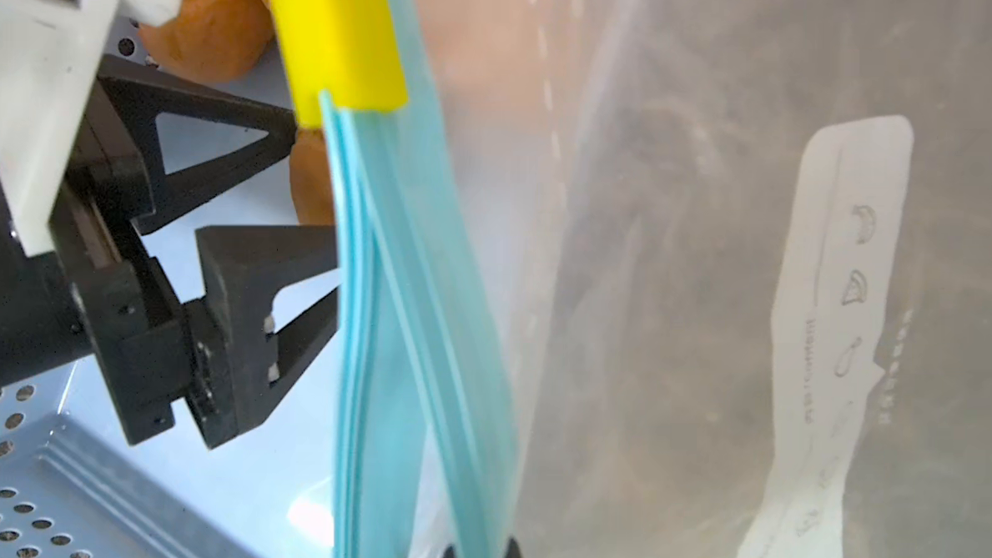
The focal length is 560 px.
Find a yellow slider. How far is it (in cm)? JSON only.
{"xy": [335, 23], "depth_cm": 6.8}
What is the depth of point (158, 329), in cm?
14.8
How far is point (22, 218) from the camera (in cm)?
13.5
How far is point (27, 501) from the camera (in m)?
0.284
